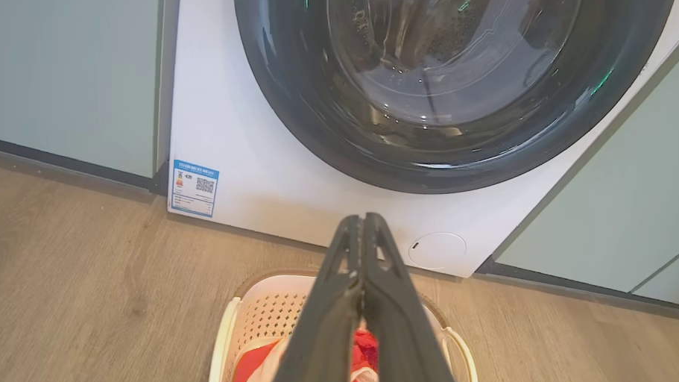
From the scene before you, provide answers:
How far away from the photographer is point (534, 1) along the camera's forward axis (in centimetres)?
40.7

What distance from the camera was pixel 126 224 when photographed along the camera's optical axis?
2.101 feet

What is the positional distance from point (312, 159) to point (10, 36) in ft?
1.327

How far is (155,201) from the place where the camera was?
0.688 m

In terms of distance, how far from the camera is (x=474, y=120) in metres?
0.492

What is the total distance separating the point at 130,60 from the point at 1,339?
378mm

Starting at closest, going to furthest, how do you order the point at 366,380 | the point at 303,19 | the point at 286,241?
the point at 303,19, the point at 366,380, the point at 286,241

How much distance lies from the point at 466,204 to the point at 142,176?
1.759 feet

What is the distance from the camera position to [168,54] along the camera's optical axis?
18.54 inches

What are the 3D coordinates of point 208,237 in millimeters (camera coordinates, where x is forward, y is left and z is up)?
(668, 229, -82)

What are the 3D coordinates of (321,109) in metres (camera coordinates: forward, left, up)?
(0.473, 0.023, 0.105)

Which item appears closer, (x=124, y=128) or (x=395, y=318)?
(x=395, y=318)

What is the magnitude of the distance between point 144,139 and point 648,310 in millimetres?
1261

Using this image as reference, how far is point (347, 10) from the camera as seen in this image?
16.76 inches

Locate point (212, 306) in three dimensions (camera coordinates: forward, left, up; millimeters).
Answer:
(580, 192, -176)

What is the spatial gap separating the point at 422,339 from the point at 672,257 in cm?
101.0

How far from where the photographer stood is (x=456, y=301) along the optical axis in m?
0.746

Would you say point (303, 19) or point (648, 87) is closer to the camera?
point (303, 19)

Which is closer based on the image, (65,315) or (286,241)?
(65,315)

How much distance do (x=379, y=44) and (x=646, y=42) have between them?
32.1 cm

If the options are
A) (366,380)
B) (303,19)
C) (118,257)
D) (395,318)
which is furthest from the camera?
(118,257)

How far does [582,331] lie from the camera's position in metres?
0.797

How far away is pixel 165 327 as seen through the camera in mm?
537
